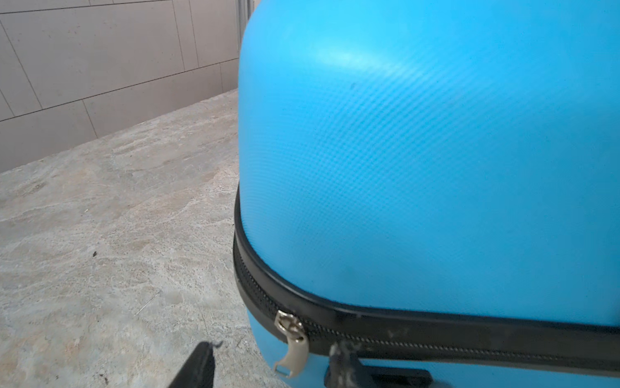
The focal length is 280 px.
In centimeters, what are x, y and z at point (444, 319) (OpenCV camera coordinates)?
(4.2, 3.8, 9.8)

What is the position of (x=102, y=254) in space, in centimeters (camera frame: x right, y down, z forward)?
(-21.1, 5.8, 25.4)

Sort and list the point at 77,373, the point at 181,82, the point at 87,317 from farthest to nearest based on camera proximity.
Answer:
the point at 181,82, the point at 87,317, the point at 77,373

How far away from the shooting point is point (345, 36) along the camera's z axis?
0.232 ft

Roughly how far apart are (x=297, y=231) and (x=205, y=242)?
21.9cm

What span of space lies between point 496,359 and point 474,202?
60mm

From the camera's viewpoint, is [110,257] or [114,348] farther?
[110,257]

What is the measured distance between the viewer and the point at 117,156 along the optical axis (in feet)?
1.302

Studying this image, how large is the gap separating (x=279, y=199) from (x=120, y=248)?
0.846 ft

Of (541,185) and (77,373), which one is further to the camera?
(77,373)

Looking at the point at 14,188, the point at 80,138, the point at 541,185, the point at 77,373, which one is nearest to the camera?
the point at 541,185

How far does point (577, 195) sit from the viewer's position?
0.074m

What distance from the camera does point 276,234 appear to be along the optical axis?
0.321ft

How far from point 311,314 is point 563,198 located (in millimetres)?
76

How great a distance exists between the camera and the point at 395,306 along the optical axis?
100 millimetres

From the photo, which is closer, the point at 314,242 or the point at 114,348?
the point at 314,242

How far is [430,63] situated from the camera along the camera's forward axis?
0.067 meters

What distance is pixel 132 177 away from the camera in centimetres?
35.7

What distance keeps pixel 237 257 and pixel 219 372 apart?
0.116 meters

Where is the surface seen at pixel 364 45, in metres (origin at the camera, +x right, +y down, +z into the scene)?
(0.012, -0.033, 0.069)

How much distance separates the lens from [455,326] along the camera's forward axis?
0.322 ft

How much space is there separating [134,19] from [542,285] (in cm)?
63.6

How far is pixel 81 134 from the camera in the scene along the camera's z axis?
45.5 cm
